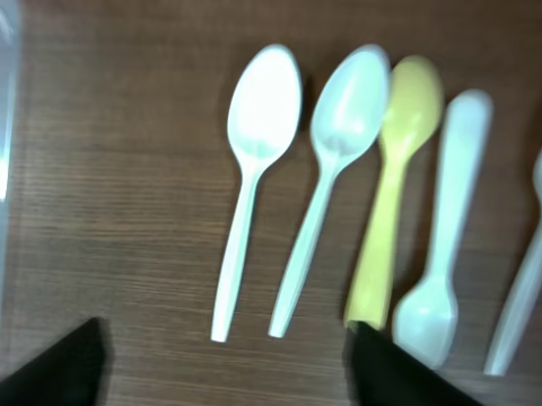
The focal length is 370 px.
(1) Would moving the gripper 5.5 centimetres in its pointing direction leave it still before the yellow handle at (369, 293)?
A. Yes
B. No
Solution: A
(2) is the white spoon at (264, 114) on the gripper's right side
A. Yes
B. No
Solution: A
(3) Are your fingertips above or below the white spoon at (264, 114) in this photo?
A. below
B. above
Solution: A
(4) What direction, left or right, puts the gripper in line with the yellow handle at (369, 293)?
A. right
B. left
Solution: A
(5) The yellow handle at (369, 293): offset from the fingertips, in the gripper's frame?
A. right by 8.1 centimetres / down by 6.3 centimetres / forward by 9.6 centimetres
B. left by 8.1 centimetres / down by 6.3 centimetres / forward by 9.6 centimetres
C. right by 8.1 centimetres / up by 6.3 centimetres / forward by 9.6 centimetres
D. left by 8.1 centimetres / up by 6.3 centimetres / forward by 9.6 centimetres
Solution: A
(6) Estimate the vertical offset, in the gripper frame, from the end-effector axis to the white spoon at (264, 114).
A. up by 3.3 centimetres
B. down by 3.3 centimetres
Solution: A
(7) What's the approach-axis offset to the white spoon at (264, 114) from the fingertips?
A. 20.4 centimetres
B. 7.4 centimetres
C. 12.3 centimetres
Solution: C
